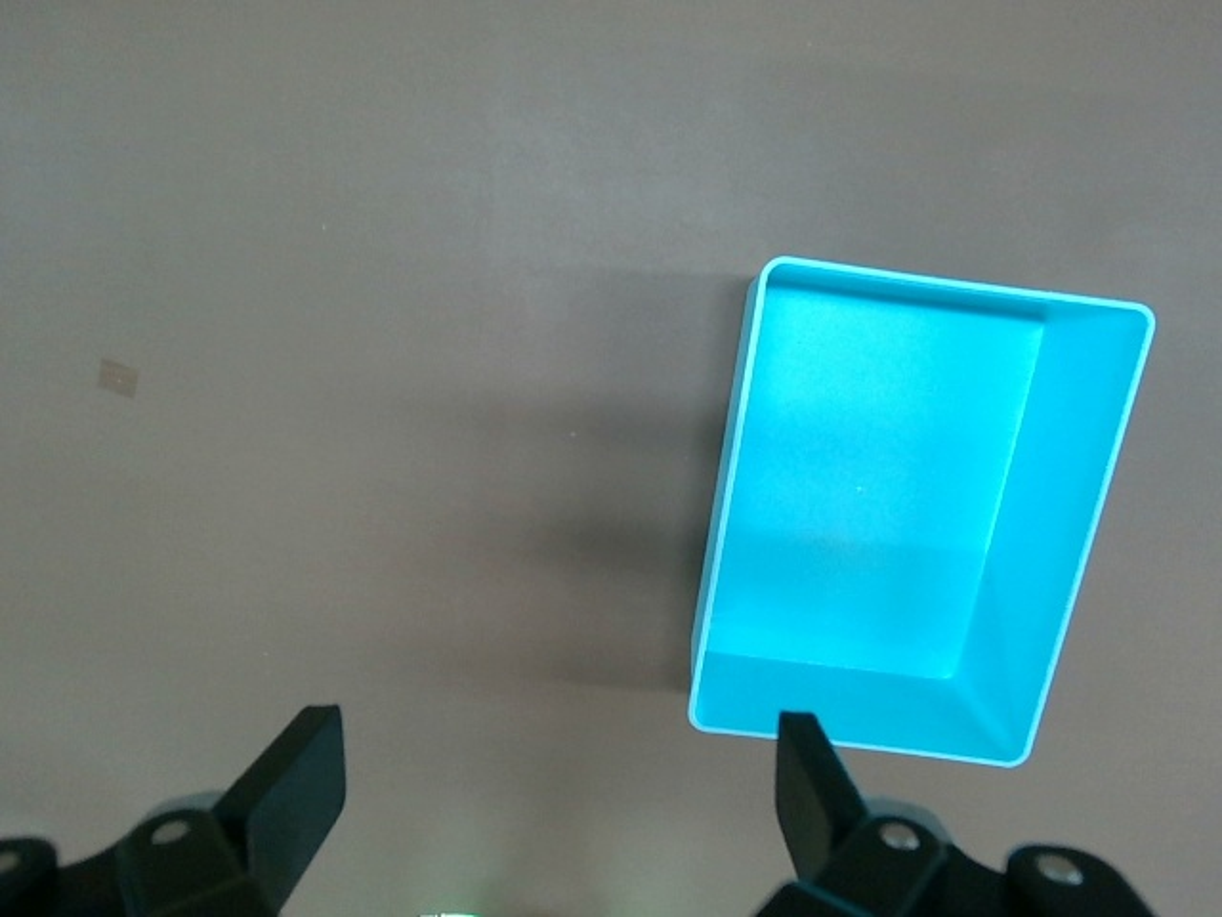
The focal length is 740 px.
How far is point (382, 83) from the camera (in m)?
0.51
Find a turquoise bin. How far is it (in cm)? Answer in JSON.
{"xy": [927, 425], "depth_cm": 55.5}
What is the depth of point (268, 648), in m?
0.61
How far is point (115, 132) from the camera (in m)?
0.52
